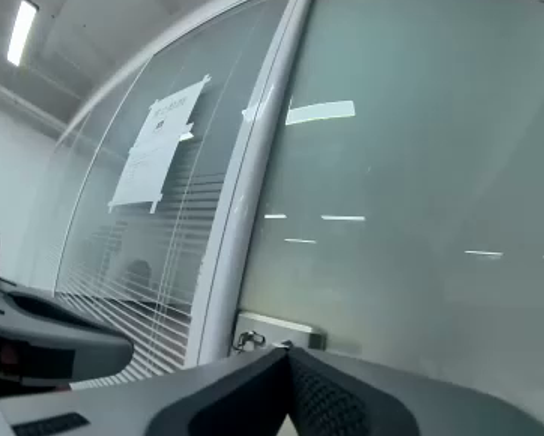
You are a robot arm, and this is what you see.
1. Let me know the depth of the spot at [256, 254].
Close to 433mm.
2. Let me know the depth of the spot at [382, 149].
Close to 391mm.
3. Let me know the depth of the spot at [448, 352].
Close to 238mm.
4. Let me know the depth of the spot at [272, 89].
Close to 536mm.
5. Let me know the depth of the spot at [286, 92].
Close to 555mm.
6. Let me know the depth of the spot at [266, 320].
Close to 362mm.
